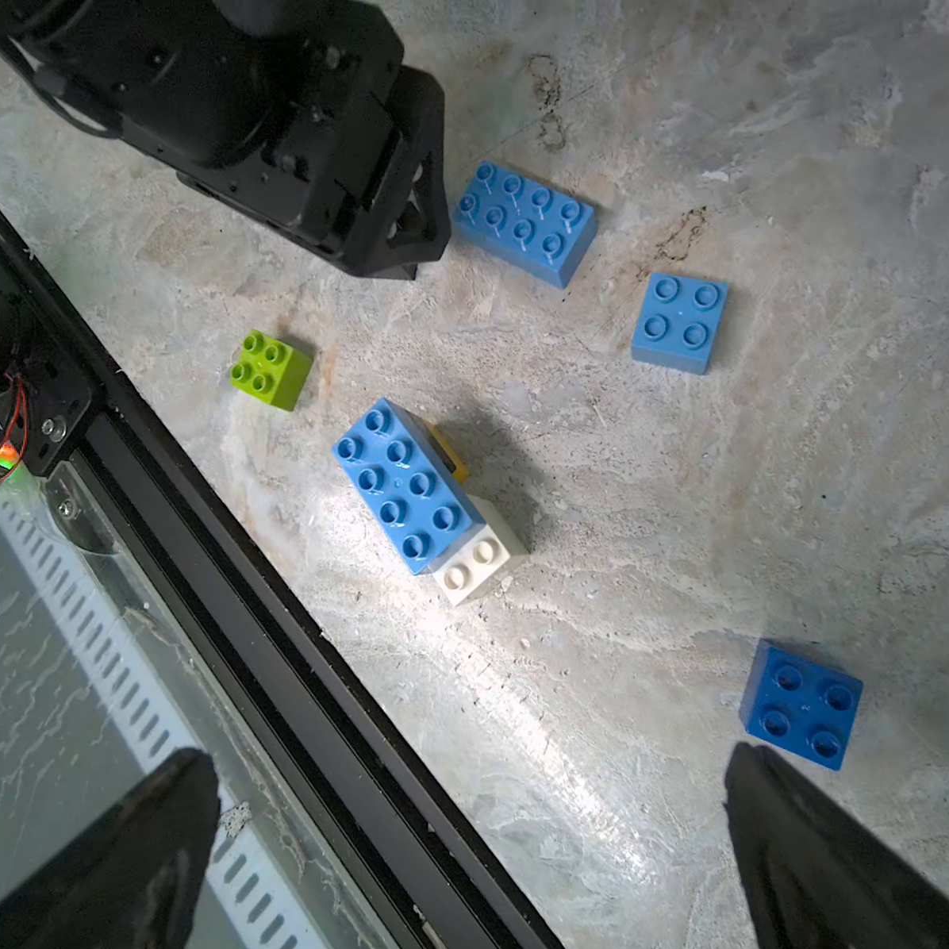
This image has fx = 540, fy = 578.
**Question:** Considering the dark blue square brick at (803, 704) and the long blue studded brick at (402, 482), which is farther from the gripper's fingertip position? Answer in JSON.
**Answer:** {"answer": "dark blue square brick"}

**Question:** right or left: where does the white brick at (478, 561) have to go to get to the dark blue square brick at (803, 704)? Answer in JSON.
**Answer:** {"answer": "right"}

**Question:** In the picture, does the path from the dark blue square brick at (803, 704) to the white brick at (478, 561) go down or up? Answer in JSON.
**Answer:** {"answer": "up"}

